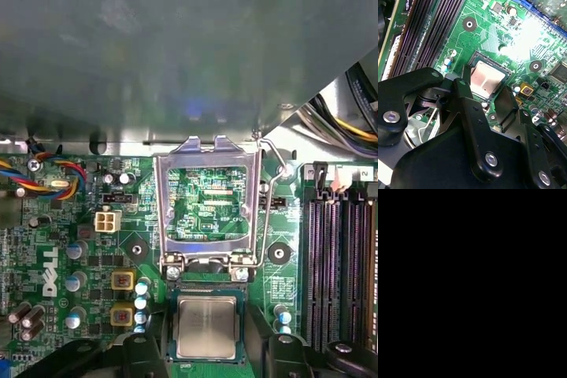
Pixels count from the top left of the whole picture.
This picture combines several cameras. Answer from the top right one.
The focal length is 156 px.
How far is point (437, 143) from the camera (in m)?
0.07
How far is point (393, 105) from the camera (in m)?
0.07
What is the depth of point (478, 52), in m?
0.14
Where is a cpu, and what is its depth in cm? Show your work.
Position in the image: (486, 78)
Opposite edges: (475, 94), (492, 67)
Span in the image = √((492 - 475)² + (94 - 67)²) = 32 px
Physical span ≈ 3.3 cm
Distance from the camera = focal length · physical span / span in the image = 156 · 3.3 / 32 = 16.1 cm
